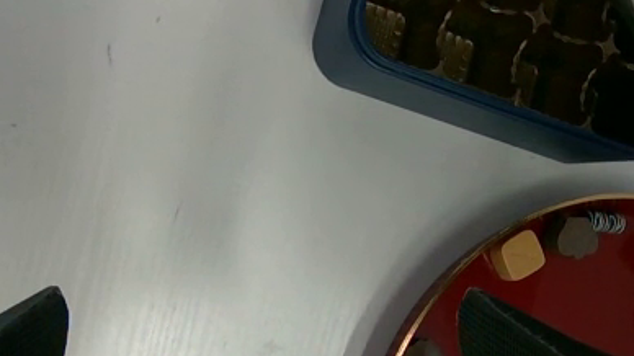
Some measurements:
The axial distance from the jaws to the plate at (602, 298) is 13 cm.
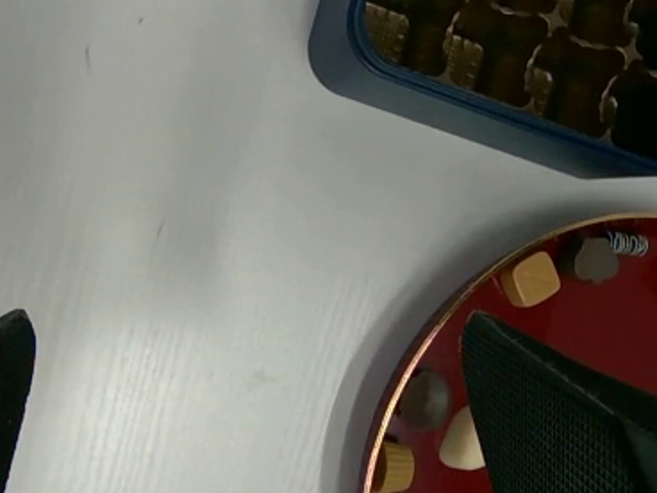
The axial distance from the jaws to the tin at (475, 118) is 16 cm.
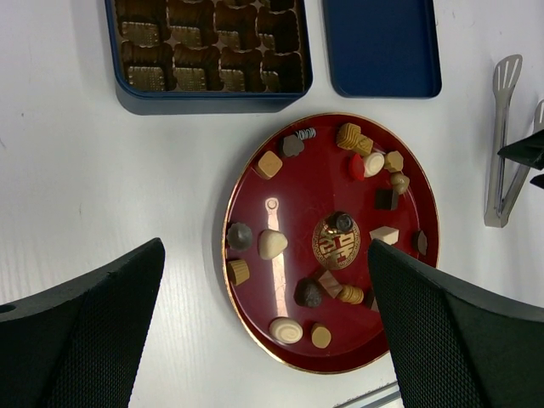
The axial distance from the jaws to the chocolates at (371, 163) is 23 cm.
